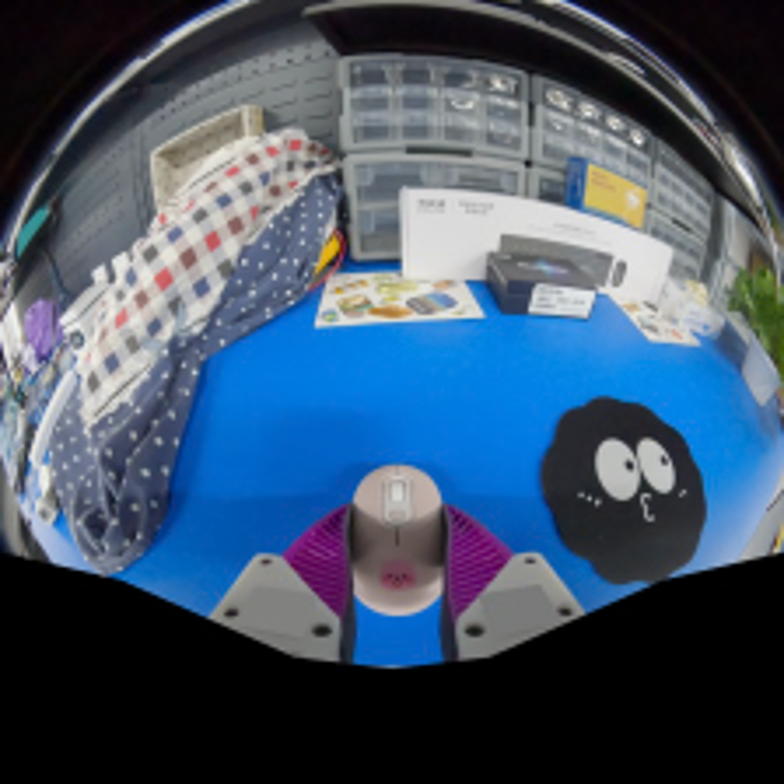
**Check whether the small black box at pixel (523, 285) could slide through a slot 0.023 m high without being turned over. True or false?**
false

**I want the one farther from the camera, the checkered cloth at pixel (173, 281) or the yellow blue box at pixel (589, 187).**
the yellow blue box

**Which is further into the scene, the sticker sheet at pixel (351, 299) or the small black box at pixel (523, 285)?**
the sticker sheet

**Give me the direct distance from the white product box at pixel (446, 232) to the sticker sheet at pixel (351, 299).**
0.165 m

